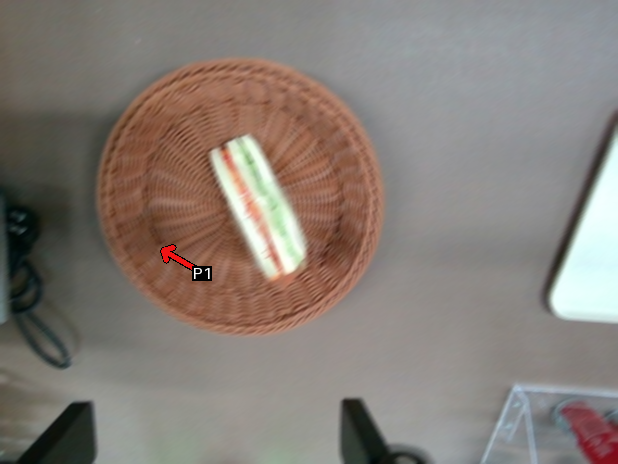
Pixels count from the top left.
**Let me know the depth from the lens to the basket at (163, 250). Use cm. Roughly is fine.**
50

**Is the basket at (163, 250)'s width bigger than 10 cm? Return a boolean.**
True

